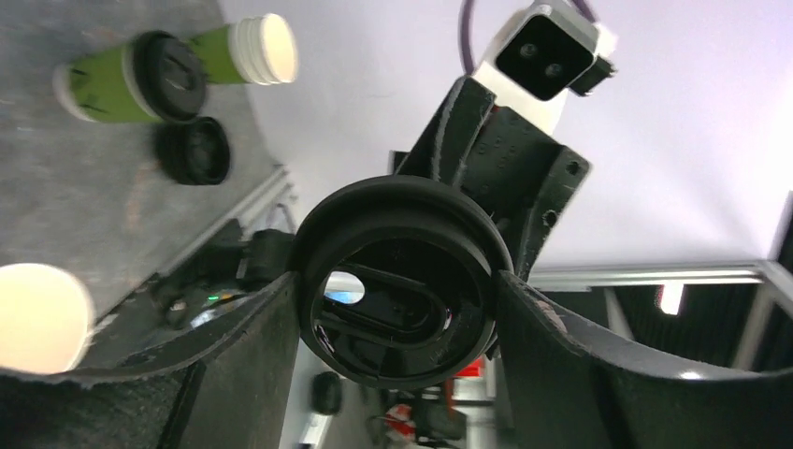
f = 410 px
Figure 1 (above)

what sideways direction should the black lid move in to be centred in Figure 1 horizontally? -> right
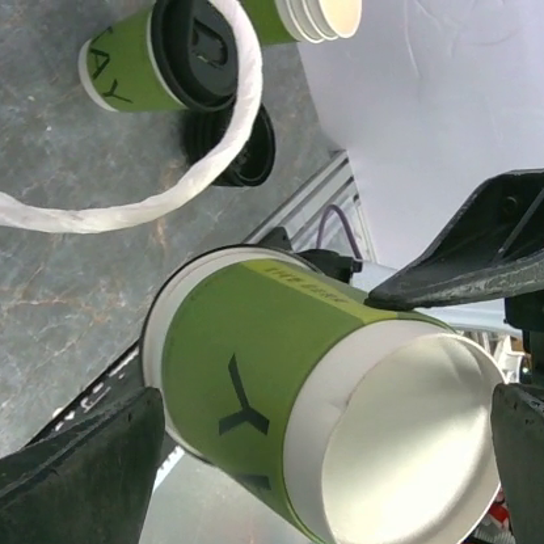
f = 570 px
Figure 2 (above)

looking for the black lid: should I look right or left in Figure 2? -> left
